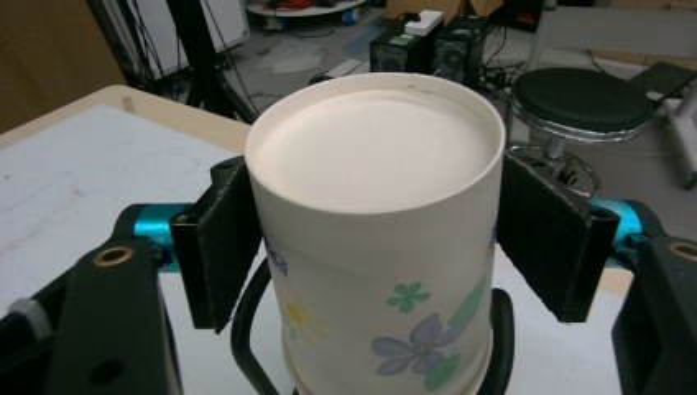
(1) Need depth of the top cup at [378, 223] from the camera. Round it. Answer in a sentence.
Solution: The distance from the camera to the top cup at [378, 223] is 0.07 metres.
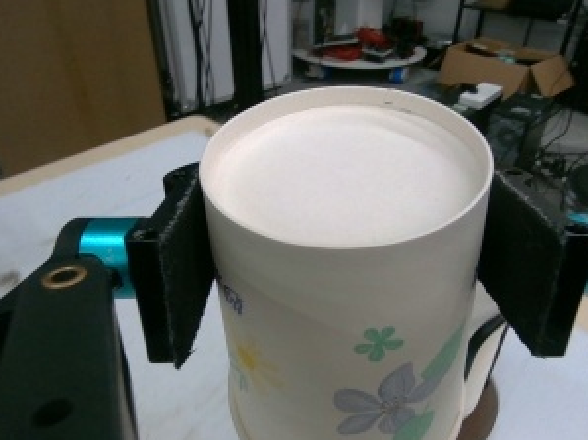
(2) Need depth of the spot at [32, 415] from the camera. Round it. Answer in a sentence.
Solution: The distance from the camera to the spot at [32, 415] is 0.05 metres.
